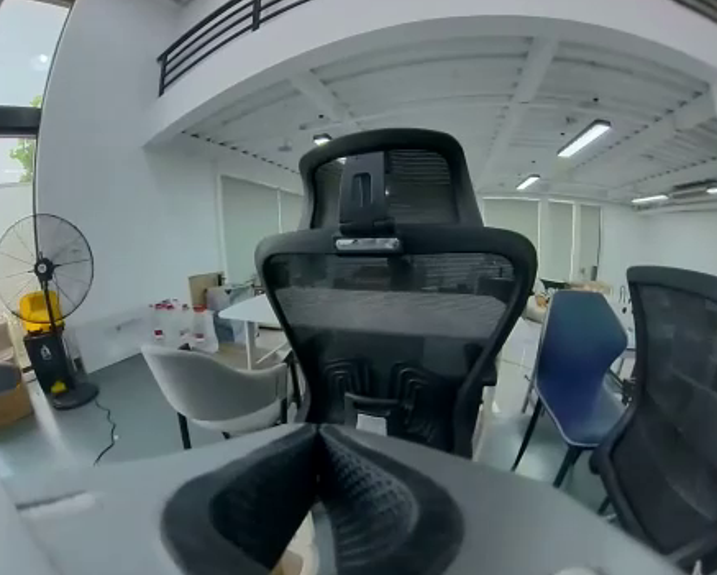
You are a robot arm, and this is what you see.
Between the point at 520,220 and the point at 353,102, the one closer to the camera is the point at 353,102.
Measured from the camera, the point at 232,137 is 2.98 metres away.
Relative to the camera, the point at 159,332 sits at a depth of 2.10 metres.
The depth of the point at 447,165 is 0.38 metres.
The point at 289,165 has a depth from the camera of 4.56 metres.
